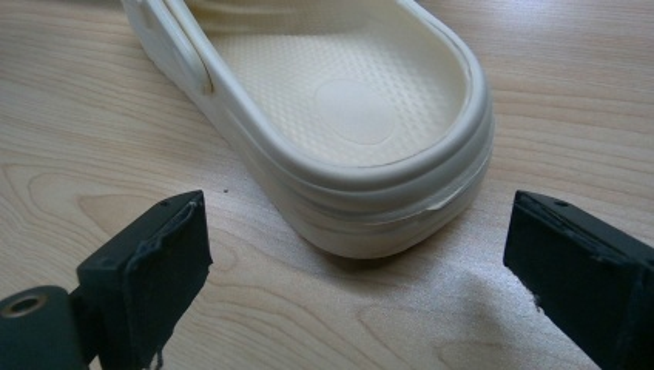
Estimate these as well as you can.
> For this image, determine the depth of the clog near (347, 99). No need to be exact.
Roughly 5 in.
